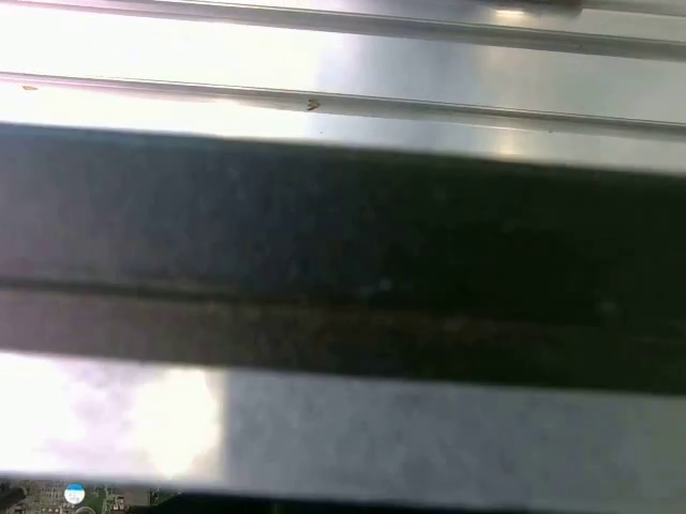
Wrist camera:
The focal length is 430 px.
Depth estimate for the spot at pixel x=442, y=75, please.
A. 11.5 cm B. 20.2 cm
B. 20.2 cm
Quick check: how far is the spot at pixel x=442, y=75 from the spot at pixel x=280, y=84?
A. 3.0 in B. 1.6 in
A. 3.0 in
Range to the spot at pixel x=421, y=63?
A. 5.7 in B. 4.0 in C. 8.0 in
C. 8.0 in
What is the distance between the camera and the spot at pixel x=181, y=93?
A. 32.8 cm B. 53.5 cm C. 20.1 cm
C. 20.1 cm
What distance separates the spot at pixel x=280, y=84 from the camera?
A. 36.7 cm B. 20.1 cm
B. 20.1 cm
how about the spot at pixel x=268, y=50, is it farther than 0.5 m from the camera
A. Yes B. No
B. No
